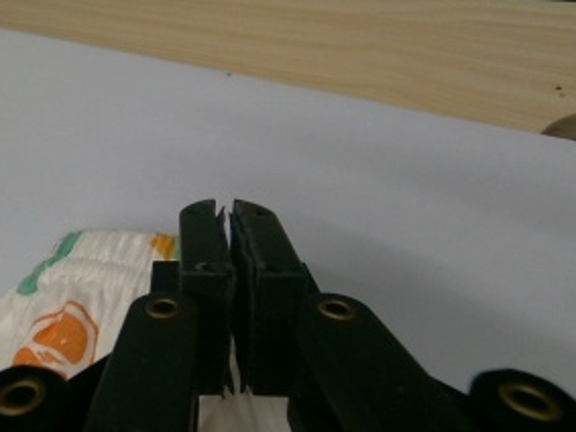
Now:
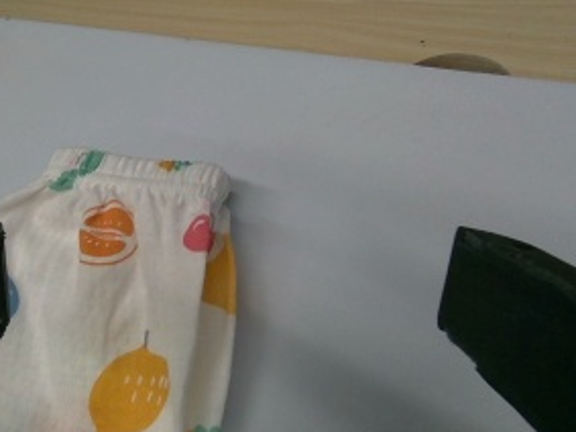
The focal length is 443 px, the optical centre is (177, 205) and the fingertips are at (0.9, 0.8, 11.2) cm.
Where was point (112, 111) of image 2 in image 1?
[132, 180]
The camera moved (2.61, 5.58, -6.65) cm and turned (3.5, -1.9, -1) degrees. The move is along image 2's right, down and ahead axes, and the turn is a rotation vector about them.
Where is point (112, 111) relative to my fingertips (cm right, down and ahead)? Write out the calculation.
Match in image 1: (132, 180)
Lens distortion: small
With the camera's turn undone = (132, 180) rotated by (-3.5, 1.9, 1) degrees = (147, 206)
Disparity in y = 206 - 111 = 95 px
Pixels from centre = 206 - 205 = 1 px
Depth = (focal length * move down - pixels from centre * move ahead) / disparity = (443 * 5.58 - 1 * (-6.65)) / 95 = (2471.94 - (-6.65)) / 95 = 2478.59 / 95 = 26.1 cm
Right of the camera = (x - centre x) * depth / focal length = (112 - 177) * 26.1 / 443 = -3.8 cm
Down from the camera = (y - centre y) * depth / focal length = (111 - 205) * 26.1 / 443 = -5.5 cm
Offset = (right, down, depth) - fingertips = (-3.8, -5.5, 26.1) - (0.9, 0.8, 11.2) = (-4.7, -6.3, 14.9) cm
Between the fingers? no
